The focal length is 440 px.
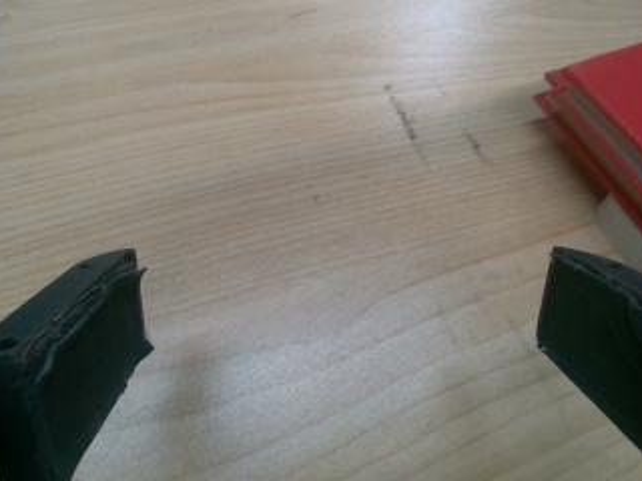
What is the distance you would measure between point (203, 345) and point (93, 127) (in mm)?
94

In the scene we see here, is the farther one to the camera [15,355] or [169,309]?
[169,309]

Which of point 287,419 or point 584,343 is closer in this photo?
point 584,343

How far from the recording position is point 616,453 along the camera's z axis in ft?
0.378

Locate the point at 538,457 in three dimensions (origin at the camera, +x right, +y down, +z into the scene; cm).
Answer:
(5.5, 5.5, 11.3)

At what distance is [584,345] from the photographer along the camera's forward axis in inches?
3.27

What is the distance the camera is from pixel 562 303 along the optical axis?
3.47 inches

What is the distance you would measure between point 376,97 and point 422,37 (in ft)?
0.144

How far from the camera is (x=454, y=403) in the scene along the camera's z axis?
11.8 centimetres

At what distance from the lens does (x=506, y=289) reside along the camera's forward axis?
135mm

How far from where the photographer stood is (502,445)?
114mm

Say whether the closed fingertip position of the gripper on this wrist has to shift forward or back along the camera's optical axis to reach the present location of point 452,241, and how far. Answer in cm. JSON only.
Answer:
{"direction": "forward", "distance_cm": 2.9}

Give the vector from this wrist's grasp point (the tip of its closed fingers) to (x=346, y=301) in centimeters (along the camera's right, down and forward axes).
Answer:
(0.4, 1.2, 1.6)

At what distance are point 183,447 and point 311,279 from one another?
0.057 m

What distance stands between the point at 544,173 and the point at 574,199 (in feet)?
0.043

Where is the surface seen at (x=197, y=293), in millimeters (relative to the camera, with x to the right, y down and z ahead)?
(-37, 16, 127)

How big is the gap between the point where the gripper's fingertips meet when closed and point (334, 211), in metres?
0.035

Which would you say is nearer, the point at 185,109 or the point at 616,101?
the point at 616,101

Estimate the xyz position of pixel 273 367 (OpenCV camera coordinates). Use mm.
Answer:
(-13, 35, 119)

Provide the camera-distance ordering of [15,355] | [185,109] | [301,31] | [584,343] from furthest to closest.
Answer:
[301,31]
[185,109]
[584,343]
[15,355]

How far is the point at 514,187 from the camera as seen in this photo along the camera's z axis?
154 millimetres

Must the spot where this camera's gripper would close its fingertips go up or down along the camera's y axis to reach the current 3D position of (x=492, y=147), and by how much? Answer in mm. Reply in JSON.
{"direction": "up", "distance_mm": 40}

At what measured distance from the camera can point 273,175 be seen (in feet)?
0.490

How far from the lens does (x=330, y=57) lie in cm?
18.0

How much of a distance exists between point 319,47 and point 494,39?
7.6 cm

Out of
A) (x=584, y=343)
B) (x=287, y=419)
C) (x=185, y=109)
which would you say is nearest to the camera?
(x=584, y=343)

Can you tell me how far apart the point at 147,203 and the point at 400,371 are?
0.311ft
